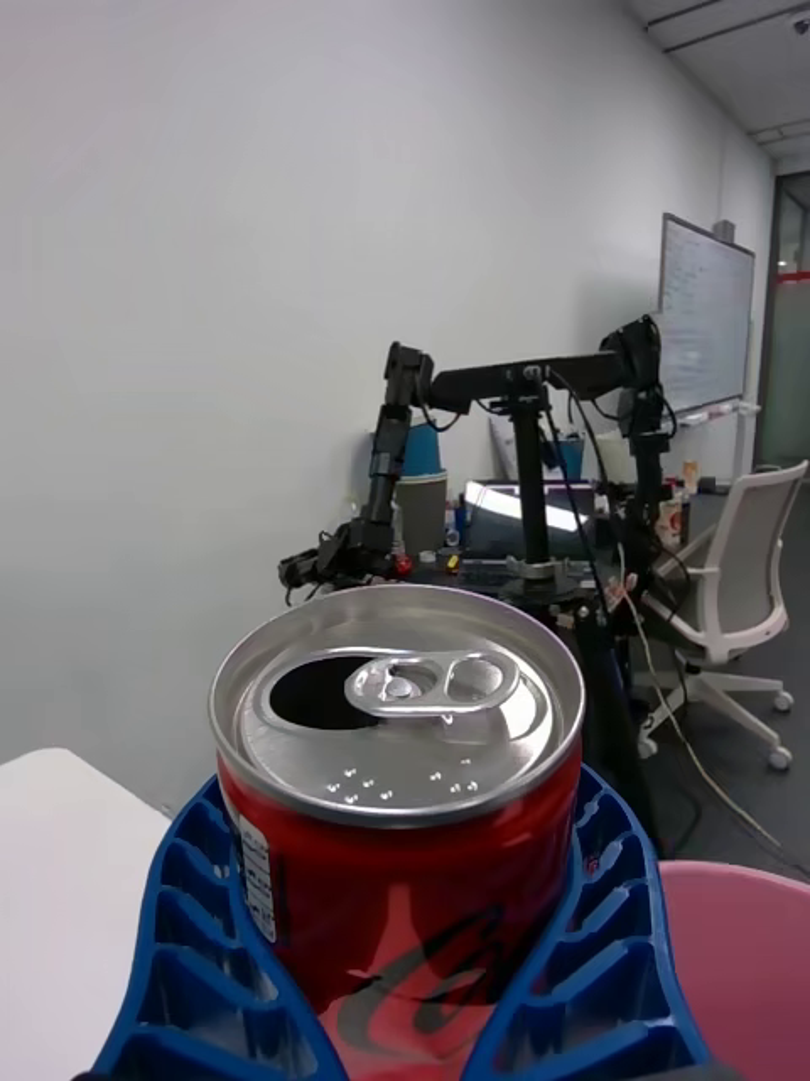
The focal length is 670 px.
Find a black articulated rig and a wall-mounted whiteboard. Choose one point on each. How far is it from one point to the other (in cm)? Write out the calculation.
Black articulated rig: at (532, 473), depth ≈ 81.9 cm
Wall-mounted whiteboard: at (699, 316), depth ≈ 341.9 cm
Offset in the image plane ≈ 178.1 cm
Depth offset = 341.9 − 81.9 = 260.0 cm
Total distance = √(offset in the image plane² + depth offset²) = √(178.1² + 260.0²) = 315.2 cm
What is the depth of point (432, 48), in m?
2.070
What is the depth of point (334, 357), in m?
1.892
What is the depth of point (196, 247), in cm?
151.6
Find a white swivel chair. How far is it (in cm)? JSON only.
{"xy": [736, 592], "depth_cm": 210.3}
